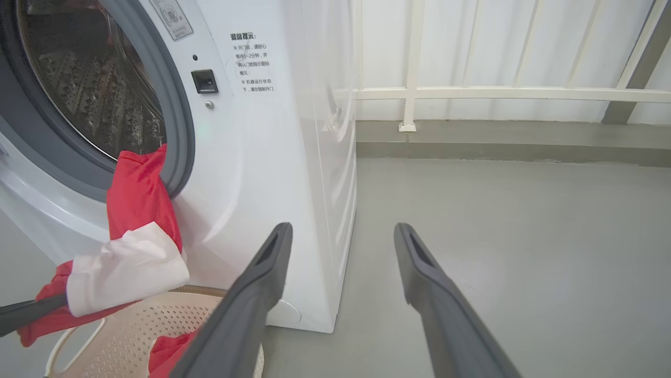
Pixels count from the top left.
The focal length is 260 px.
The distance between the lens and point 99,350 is thirty-nine centimetres.
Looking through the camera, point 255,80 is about twenty-two centimetres away.
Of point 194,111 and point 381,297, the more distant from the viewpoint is point 381,297.
